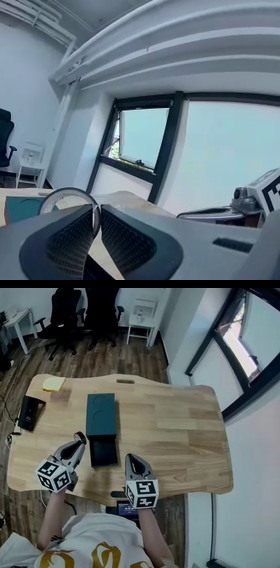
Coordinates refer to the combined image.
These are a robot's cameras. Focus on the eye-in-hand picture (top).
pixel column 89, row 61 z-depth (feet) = 5
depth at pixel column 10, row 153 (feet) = 4
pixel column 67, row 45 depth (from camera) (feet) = 6
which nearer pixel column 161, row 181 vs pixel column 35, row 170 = pixel column 161, row 181
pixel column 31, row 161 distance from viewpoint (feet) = 5
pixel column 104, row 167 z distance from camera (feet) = 6
